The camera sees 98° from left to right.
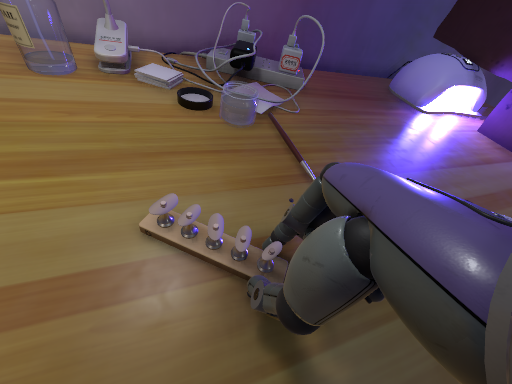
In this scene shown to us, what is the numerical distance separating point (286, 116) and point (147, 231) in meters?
0.295

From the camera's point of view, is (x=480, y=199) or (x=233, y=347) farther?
(x=480, y=199)

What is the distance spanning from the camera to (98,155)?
0.230 metres

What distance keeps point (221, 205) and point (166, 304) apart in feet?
0.312

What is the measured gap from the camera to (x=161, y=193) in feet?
0.694

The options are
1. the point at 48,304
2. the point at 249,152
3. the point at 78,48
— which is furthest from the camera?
the point at 78,48

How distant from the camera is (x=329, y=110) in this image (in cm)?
43.7

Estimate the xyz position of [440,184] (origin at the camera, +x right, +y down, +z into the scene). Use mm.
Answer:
(267, -11, 324)

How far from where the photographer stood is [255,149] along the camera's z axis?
0.963 ft

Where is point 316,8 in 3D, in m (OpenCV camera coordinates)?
(0.145, -0.438, 0.535)

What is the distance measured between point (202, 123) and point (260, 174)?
12.2 cm

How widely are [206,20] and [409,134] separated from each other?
0.482 metres

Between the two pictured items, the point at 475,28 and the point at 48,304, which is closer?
the point at 48,304

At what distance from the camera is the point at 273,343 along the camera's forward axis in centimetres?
14.4

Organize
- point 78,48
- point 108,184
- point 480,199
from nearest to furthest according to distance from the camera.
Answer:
point 108,184, point 480,199, point 78,48

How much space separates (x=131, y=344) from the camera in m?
0.130

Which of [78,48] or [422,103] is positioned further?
[422,103]

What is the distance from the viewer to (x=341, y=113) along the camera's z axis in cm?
43.9

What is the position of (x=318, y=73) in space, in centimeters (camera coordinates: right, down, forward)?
(16.9, -32.1, 60.6)

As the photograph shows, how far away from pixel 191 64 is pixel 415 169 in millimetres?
458

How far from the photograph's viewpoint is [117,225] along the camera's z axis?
180 mm

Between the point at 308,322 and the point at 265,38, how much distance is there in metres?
0.624

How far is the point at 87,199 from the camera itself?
191mm
